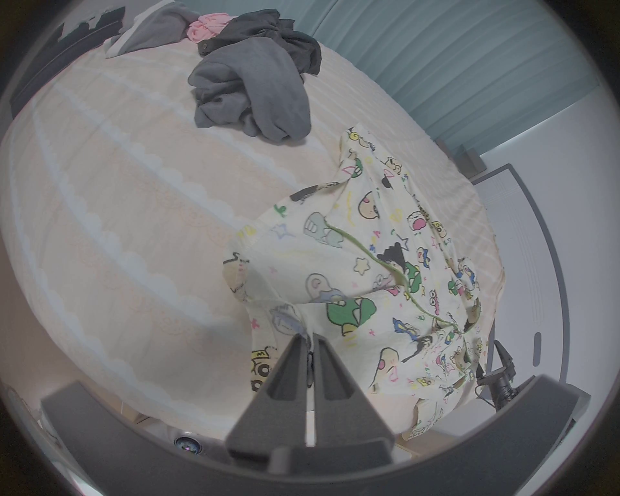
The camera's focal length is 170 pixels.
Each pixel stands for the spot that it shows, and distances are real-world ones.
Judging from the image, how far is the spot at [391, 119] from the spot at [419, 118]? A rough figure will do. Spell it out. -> one hundred one centimetres
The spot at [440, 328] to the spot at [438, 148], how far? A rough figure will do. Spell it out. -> one hundred eleven centimetres
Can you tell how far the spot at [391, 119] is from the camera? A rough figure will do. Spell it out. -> forty-eight centimetres
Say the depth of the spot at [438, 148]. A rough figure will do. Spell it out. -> seventy-nine centimetres
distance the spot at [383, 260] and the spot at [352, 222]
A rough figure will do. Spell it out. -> six centimetres
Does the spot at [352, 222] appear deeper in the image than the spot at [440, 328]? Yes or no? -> no
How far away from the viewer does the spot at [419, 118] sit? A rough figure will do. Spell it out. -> one hundred one centimetres
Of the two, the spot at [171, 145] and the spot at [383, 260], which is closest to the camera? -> the spot at [171, 145]
